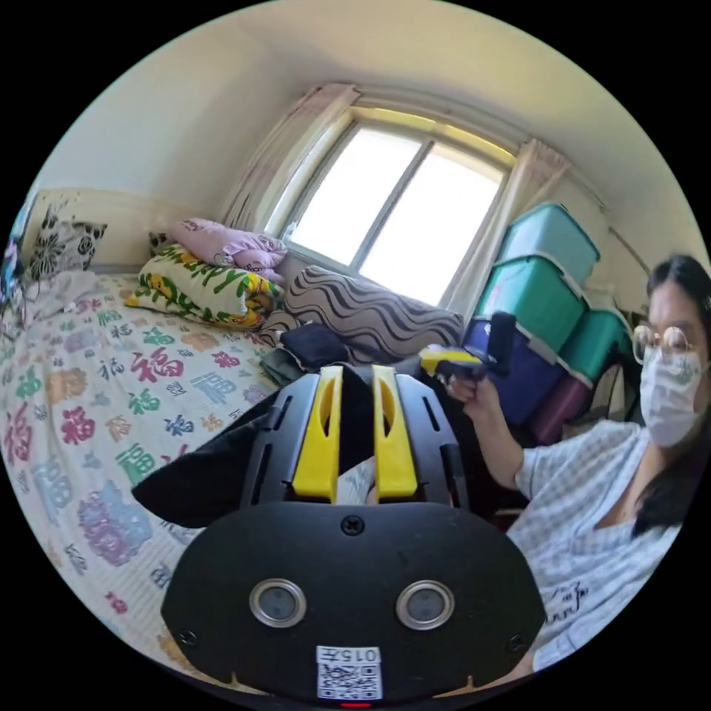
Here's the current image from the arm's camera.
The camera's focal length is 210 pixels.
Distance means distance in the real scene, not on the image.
Question: From the spot at [195, 386], how far is the spot at [270, 282]?
Answer: 832mm

Question: Order the spot at [338, 353] and the spot at [270, 282] by distance to the camera: which is closest?
Answer: the spot at [338, 353]

Question: Distance of the spot at [338, 353] relative to the spot at [367, 304]?
Answer: 349mm

Question: What's the range from the camera to the spot at [367, 304]?
Answer: 1128mm

Question: Could you figure out which of the spot at [422, 203] and the spot at [195, 386] is farther away?
Answer: the spot at [422, 203]

Question: Need depth of the spot at [435, 336] from the camera.
Answer: 1044mm

Question: Where along the depth axis is the spot at [342, 318], counting from the camera?
Answer: 1154mm

